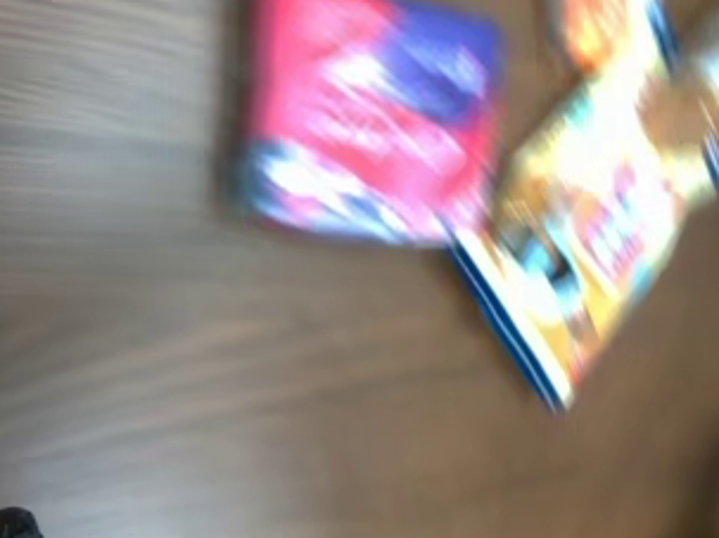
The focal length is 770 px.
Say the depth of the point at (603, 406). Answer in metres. It's roughly 0.535 metres from the lens.
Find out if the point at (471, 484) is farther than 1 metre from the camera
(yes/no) no
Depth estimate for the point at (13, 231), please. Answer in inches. Close to 14.7 inches.
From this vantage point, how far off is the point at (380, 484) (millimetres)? I'd estimate 471 millimetres.
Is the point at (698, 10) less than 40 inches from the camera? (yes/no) yes
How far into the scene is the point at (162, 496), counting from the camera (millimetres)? About 418 millimetres.
